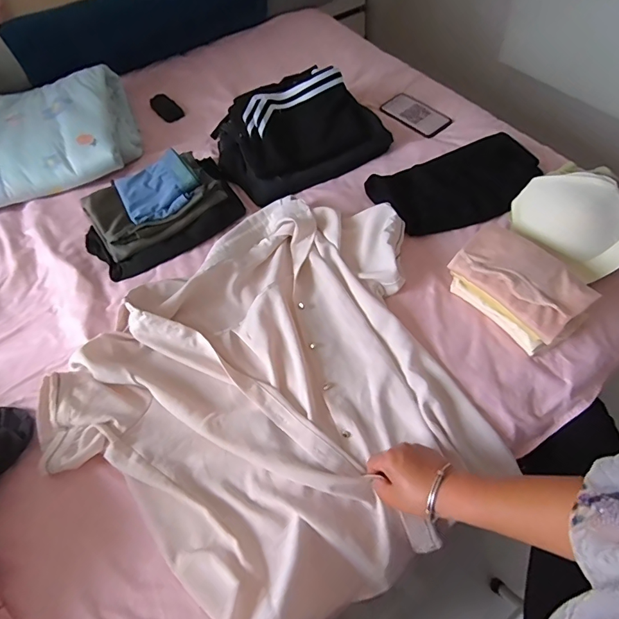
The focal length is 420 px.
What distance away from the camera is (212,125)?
1.008 m

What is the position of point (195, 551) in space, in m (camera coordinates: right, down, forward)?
(-0.134, 0.284, 0.507)

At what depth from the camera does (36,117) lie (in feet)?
3.036

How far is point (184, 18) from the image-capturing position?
1193mm

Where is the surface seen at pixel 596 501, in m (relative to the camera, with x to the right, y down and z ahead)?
(0.241, 0.162, 0.352)

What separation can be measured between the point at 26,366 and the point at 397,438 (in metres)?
0.589

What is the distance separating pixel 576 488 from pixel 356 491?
0.248m

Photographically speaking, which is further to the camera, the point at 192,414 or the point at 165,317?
the point at 165,317

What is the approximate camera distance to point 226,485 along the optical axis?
554 mm

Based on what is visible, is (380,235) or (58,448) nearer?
(58,448)

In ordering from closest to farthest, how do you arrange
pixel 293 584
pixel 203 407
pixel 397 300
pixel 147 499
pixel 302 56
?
1. pixel 293 584
2. pixel 147 499
3. pixel 203 407
4. pixel 397 300
5. pixel 302 56

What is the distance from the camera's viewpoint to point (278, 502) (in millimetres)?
525

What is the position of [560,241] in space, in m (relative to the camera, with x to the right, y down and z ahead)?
(0.393, -0.106, 0.645)

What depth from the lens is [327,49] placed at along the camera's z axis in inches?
44.25

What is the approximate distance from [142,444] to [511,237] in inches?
24.49

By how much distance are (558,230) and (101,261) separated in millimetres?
784

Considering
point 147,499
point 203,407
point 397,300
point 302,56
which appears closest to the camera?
point 147,499

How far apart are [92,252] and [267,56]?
76.8 cm

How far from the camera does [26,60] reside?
1.058 meters

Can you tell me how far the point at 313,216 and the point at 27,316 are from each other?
1.733 feet

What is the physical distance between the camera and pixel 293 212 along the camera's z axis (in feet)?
2.471

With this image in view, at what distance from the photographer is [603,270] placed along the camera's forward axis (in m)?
0.630

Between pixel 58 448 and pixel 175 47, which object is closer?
pixel 58 448
